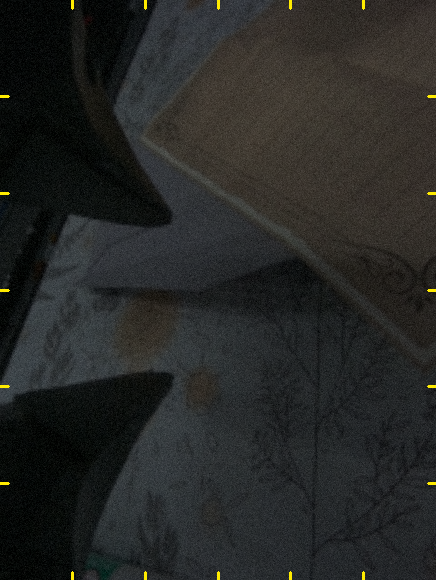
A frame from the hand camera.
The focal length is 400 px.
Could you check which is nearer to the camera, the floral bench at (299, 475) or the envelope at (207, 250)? Depth-wise, of the floral bench at (299, 475) and the envelope at (207, 250), the nearer is the floral bench.
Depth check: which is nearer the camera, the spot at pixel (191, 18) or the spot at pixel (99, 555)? Depth-wise, of the spot at pixel (191, 18) and the spot at pixel (99, 555), the nearer is the spot at pixel (99, 555).
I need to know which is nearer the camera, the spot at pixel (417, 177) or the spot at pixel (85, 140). In the comparison between the spot at pixel (417, 177) and the spot at pixel (85, 140), the closer to the camera is the spot at pixel (85, 140).
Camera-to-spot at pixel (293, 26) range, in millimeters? The z-distance from the camera to the spot at pixel (293, 26) is 255 millimeters.
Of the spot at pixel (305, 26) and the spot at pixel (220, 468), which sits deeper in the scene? Of the pair the spot at pixel (305, 26) and the spot at pixel (220, 468), the one farther out is the spot at pixel (305, 26).
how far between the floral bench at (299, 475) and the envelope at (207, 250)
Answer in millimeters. Taking depth into account, the floral bench at (299, 475) and the envelope at (207, 250) are 117 millimeters apart.
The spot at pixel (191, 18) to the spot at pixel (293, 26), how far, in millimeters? The 3D distance between the spot at pixel (191, 18) and the spot at pixel (293, 26) comes to 133 millimeters.
